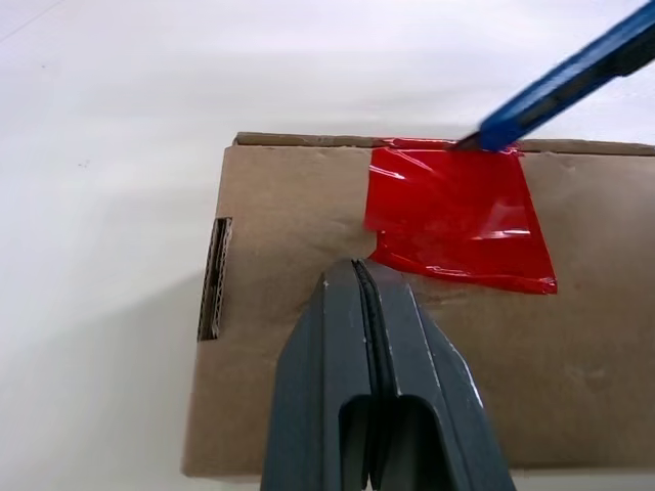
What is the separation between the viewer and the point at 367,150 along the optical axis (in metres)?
0.126

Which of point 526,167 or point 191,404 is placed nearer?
point 191,404

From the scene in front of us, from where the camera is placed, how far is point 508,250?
4.40 inches

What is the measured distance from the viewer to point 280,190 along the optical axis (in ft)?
0.385

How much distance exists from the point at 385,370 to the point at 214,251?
62mm

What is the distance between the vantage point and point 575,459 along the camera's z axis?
0.286 ft

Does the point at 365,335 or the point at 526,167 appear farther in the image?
the point at 526,167

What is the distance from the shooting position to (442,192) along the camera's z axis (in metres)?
0.120

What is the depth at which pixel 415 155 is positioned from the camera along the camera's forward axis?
12.7 cm

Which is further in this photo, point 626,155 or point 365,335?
point 626,155

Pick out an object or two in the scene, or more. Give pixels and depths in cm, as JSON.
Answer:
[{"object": "tape", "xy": [461, 220], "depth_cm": 11.6}]

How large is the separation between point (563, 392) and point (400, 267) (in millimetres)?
48

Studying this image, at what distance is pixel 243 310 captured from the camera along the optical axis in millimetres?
99

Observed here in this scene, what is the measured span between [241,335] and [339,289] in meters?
0.034

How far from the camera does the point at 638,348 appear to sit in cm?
9.8

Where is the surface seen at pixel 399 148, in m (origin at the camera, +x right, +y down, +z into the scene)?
(0.023, -0.031, 0.128)

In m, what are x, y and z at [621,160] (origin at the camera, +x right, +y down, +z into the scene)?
(0.096, -0.029, 0.130)

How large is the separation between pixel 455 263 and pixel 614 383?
46 mm
